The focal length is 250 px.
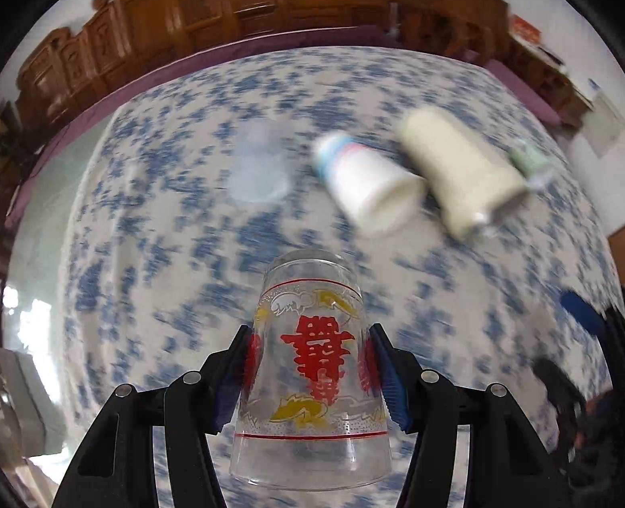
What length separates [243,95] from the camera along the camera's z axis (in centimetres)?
32.3

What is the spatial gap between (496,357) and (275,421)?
219 mm

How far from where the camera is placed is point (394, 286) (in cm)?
20.3

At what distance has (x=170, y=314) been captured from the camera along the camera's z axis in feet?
0.645

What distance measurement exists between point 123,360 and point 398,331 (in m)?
0.268

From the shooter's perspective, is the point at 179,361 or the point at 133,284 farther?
the point at 133,284

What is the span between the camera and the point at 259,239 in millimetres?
223

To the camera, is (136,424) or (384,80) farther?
(384,80)

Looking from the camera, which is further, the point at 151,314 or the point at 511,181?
the point at 151,314

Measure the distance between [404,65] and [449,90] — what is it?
10.9 centimetres

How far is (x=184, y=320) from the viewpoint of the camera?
0.195 meters

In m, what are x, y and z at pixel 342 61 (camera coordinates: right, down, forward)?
(0.058, -0.376, 0.368)

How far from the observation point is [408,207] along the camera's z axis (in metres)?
0.212

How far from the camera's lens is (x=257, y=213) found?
0.233 m

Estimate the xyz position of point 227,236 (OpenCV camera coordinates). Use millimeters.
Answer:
(-81, -17, 225)

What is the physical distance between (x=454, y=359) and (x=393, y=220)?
0.454ft

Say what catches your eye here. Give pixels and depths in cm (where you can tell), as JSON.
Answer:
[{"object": "small pale green cup", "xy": [531, 162]}, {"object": "faint translucent cup", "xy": [258, 162], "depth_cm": 23.1}, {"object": "tabletop", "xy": [172, 274], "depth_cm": 21.1}, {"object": "blue band", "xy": [333, 153]}, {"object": "tall cream tumbler", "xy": [460, 170], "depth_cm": 17.0}]

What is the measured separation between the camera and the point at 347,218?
22.9 cm
